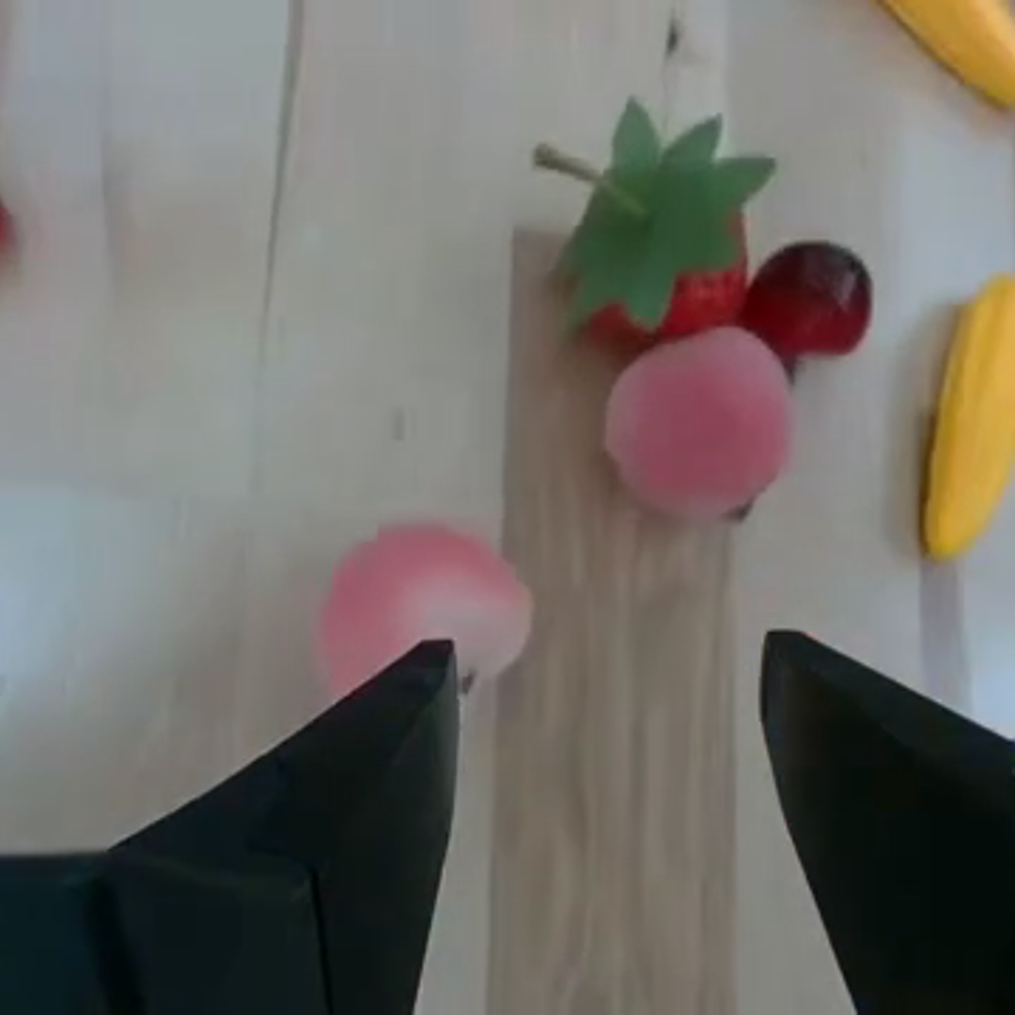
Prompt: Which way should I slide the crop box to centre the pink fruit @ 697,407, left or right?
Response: Right.

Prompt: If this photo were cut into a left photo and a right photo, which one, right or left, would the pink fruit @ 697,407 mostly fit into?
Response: Right.

